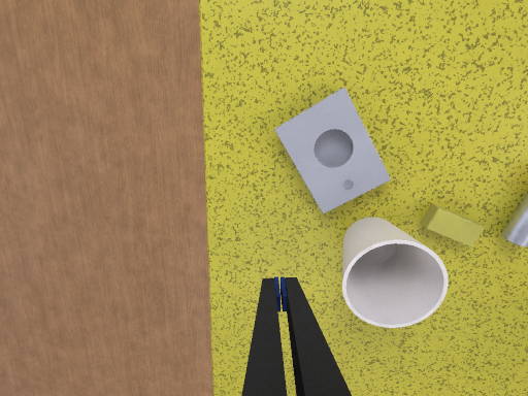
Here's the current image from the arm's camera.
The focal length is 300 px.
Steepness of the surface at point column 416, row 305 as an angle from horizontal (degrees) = 81
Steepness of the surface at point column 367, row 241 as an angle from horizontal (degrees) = 82
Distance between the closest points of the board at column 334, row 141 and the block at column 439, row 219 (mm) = 51
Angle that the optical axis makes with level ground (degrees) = 72
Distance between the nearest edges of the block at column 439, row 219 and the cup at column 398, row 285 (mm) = 19
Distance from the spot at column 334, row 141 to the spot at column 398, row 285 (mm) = 142
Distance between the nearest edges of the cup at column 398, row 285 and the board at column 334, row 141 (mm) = 26
